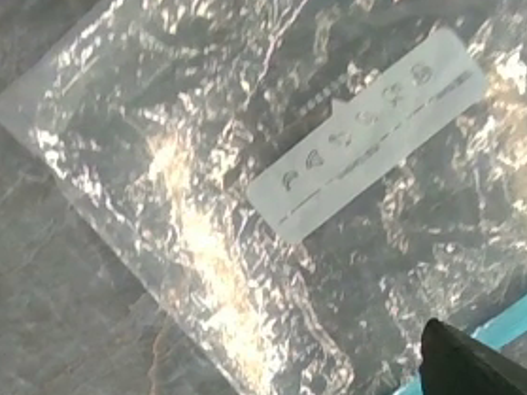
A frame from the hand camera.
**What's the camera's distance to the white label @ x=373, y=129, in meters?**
Around 0.36m

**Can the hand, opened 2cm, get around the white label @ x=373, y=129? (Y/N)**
N

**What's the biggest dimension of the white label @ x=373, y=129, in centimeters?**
Around 12cm

